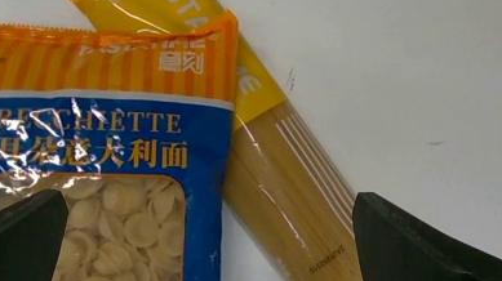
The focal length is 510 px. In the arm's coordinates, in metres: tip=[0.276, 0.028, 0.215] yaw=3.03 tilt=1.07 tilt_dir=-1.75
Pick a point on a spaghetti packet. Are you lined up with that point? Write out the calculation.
Spaghetti packet: at (285, 188)
Going straight down, the gripper lands at: (188, 219)
Gap right in the picture ≈ 0.062 m
Gap up in the picture ≈ 0.020 m
Picture right, in the arm's axes = (cos(yaw), sin(yaw)) = (cos(3.03), sin(3.03)) = (-0.994, 0.111)
Picture up, in the arm's axes = (-sin(yaw), cos(yaw)) = (-0.111, -0.994)
Move = gap right × picture right + gap up × picture up = 0.062 × (-0.994, 0.111) + 0.020 × (-0.111, -0.994) = (-0.064, -0.013) m
New position = tip + move = (0.276, 0.028) + (-0.064, -0.013) = (0.212, 0.015) m
Length of the move = √((-0.064)² + (-0.013)²) = 0.065 m
Lined up (within 0.02 m)? 0.065 ≥ 0.02, so no
